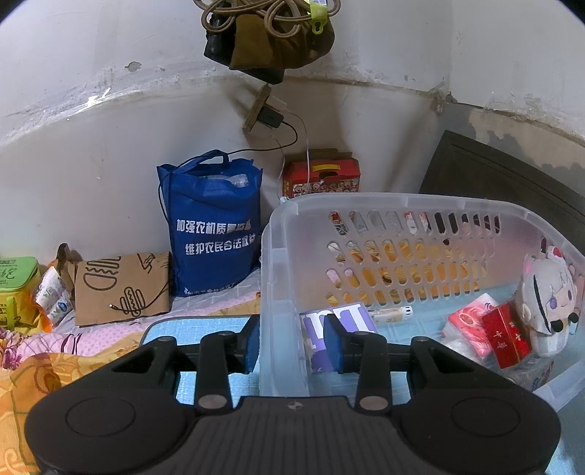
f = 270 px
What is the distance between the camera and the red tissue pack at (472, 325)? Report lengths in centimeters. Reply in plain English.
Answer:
I'd estimate 21 centimeters.
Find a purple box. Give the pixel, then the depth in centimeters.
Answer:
(359, 318), 20 centimeters
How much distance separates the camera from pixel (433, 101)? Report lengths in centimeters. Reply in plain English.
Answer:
Pixel (433, 101) sits about 89 centimeters away.
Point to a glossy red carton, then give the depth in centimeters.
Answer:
(506, 338), 17 centimeters
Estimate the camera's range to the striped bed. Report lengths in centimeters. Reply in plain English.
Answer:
I can't tell, because I don't see any striped bed.
